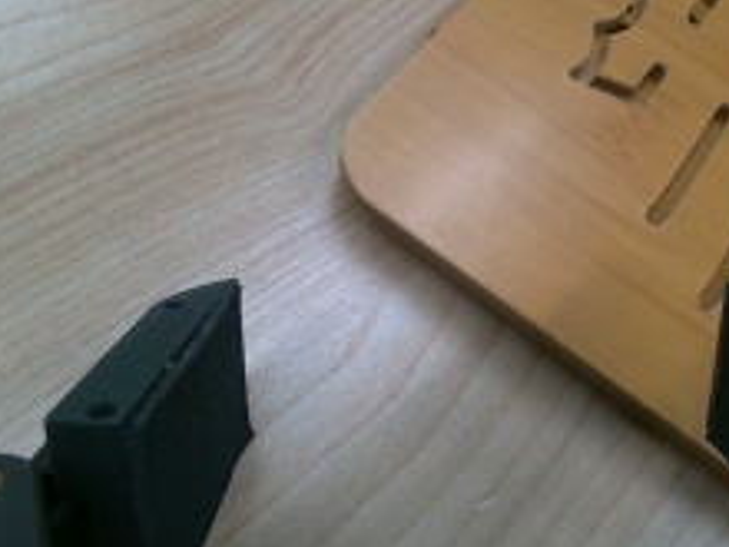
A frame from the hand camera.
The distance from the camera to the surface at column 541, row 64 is 14.0 centimeters.
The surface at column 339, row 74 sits 14.4 centimeters from the camera.
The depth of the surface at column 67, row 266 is 12.3 centimeters.
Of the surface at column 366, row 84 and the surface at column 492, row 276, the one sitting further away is the surface at column 366, row 84.
